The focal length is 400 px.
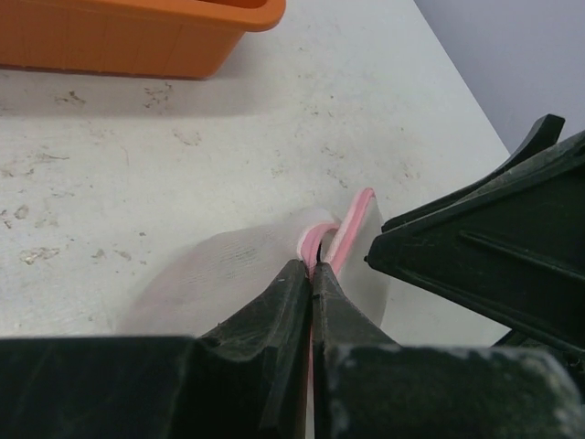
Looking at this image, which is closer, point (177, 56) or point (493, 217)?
point (493, 217)

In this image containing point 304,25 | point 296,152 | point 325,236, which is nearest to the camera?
point 325,236

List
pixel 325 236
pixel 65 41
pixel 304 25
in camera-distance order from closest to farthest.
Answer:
pixel 325 236
pixel 65 41
pixel 304 25

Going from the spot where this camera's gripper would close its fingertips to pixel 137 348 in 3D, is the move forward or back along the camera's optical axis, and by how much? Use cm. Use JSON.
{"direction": "back", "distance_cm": 11.5}

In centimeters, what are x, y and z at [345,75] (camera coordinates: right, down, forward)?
(6.8, -18.5, 50.7)

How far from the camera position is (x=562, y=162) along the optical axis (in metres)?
0.12

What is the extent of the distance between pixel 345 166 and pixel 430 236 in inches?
11.74

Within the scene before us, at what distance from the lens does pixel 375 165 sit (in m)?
0.46

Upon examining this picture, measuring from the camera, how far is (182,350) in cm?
3.6

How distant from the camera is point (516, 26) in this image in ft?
1.99

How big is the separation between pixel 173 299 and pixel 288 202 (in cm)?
15.5

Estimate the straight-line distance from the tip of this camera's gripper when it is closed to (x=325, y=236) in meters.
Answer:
0.02

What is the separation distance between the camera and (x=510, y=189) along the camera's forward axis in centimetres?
12.9

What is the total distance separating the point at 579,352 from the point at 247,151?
1.043 ft

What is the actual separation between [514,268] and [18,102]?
0.35 meters

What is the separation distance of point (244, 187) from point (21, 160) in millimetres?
165

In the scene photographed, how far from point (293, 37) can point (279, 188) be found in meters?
0.23

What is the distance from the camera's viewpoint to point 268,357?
0.07 meters

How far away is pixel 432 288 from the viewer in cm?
14.3

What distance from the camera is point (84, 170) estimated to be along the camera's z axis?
0.31 m

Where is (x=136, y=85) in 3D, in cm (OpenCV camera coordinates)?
(-13.8, -11.9, 36.3)

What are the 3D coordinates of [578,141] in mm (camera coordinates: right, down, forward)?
(96, -26, 125)

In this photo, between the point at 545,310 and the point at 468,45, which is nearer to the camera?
the point at 545,310

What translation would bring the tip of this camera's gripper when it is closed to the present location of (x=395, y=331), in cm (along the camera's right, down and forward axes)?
(9.1, 8.8, 22.0)

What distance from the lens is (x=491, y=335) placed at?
424 mm

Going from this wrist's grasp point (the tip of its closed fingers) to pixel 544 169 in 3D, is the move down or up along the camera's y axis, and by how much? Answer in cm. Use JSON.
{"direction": "up", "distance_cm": 3.5}

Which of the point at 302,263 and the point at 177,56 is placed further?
the point at 177,56
